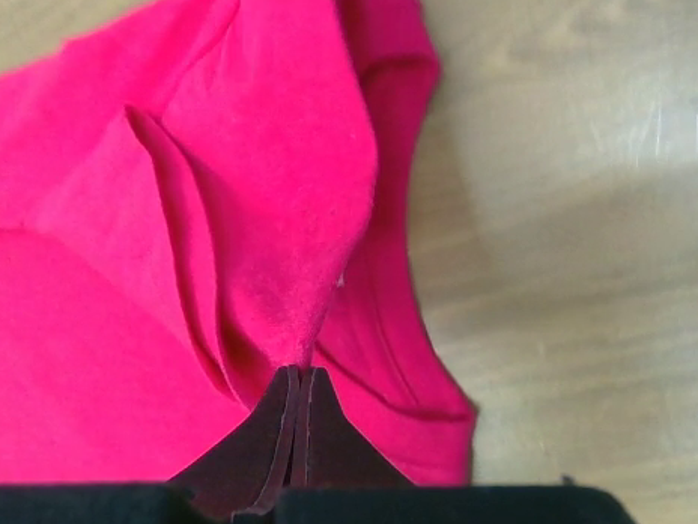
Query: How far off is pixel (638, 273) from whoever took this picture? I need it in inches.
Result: 8.3 in
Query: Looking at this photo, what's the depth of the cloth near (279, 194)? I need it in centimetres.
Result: 24.2 cm
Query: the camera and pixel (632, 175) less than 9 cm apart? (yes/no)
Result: no
